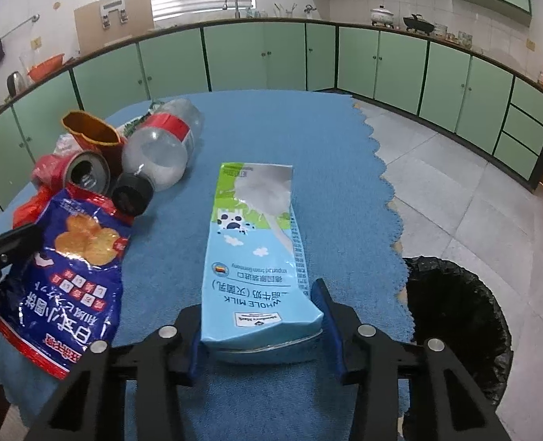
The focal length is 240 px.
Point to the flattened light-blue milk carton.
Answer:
[257,246]

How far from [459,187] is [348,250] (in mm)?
1340

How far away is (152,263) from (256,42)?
1884 mm

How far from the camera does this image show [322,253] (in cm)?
14.5

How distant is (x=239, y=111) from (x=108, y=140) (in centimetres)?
21.7

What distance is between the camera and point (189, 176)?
0.22 meters

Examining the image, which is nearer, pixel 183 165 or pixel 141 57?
pixel 183 165

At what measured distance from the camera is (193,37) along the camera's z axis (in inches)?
46.55

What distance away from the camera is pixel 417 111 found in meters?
1.63

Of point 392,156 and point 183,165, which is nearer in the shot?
point 183,165

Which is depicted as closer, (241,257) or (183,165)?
(241,257)

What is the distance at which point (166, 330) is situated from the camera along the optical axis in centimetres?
7.4

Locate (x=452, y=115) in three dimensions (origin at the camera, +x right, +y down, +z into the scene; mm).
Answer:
(1431, -828, 1374)

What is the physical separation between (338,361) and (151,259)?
135mm

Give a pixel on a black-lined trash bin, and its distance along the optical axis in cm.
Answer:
[459,325], 34.4 cm

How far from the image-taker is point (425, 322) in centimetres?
40.1

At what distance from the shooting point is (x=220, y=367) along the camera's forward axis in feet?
0.33

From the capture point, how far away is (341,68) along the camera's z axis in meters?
2.02

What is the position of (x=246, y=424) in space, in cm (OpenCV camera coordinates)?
(-1.1, 9.2, 8.0)
